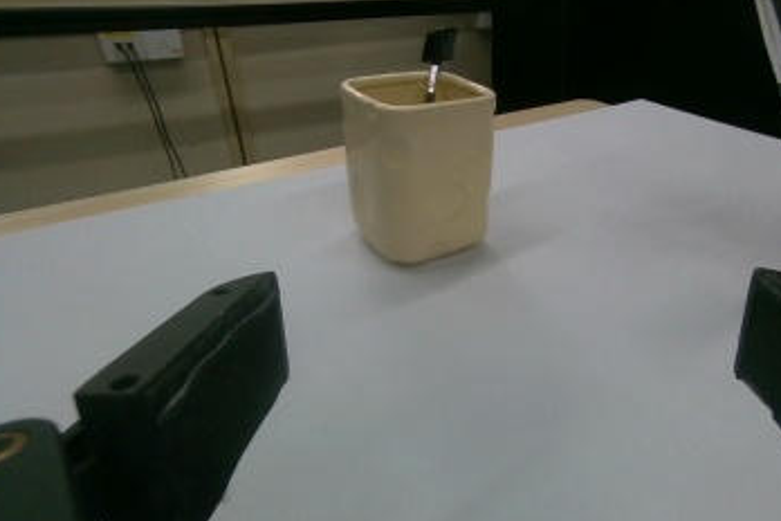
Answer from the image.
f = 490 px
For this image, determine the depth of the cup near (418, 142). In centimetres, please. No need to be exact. 28cm
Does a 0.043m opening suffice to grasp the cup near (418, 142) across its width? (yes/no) No
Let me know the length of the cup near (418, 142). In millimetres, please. 134mm
